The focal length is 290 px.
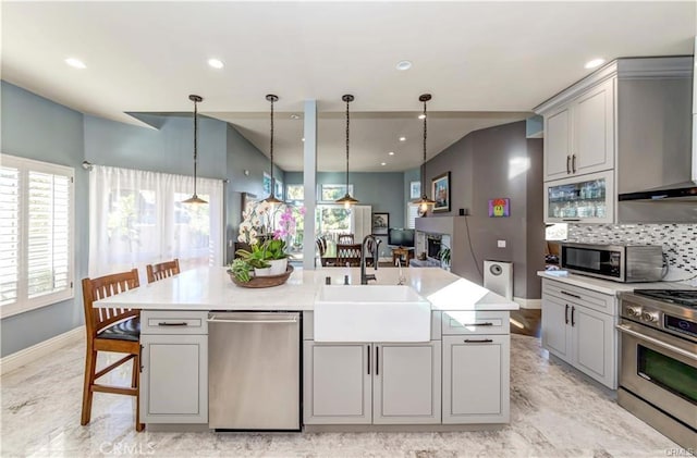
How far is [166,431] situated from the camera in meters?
1.88

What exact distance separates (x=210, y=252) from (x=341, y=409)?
3294 mm

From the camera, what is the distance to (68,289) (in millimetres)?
3225

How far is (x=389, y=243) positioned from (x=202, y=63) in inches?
272

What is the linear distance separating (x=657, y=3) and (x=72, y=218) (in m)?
5.28

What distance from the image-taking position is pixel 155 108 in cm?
325

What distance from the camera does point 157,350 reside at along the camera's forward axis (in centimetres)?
182

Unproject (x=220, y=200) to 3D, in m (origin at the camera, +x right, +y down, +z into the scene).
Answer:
(-1.90, -0.42, 4.31)

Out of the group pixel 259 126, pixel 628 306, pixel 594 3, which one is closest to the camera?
pixel 594 3

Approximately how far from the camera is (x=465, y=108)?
10.5 ft

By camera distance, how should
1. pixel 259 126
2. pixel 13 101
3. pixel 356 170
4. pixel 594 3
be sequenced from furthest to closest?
pixel 356 170 > pixel 259 126 > pixel 13 101 > pixel 594 3

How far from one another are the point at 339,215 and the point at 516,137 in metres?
5.34

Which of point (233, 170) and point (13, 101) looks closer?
point (13, 101)

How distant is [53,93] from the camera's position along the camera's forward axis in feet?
9.45

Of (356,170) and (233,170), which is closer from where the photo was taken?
(233,170)

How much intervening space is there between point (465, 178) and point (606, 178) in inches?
112

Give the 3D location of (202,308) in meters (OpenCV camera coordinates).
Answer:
(-0.92, 0.50, 1.81)

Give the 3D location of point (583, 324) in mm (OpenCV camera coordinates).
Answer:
(1993, 814, 2459)

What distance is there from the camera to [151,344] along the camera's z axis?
5.96ft

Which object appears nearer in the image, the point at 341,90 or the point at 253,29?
the point at 253,29

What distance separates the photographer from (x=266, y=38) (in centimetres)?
203

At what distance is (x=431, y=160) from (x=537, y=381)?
5.31 metres

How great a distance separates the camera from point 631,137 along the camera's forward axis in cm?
233
